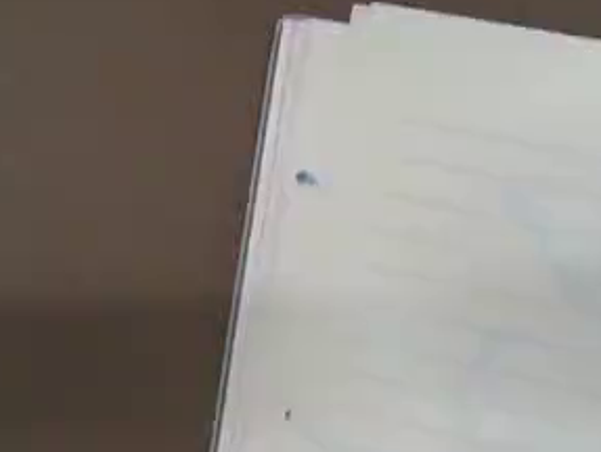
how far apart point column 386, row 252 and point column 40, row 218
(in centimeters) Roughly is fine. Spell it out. Eight centimetres.
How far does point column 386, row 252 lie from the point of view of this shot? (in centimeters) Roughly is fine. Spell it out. Eighteen centimetres.
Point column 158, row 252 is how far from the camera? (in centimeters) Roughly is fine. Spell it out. Nineteen centimetres.
